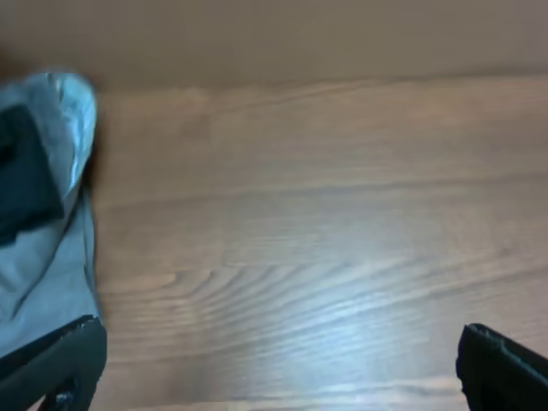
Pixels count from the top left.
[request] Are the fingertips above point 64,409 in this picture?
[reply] yes
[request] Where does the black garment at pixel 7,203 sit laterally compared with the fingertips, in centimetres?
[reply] left by 22.6 centimetres
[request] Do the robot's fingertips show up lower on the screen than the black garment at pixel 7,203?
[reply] yes
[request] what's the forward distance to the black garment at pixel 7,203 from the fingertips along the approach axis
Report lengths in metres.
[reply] 0.198 metres
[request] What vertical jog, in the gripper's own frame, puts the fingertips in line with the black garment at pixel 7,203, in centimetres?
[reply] down by 5.7 centimetres
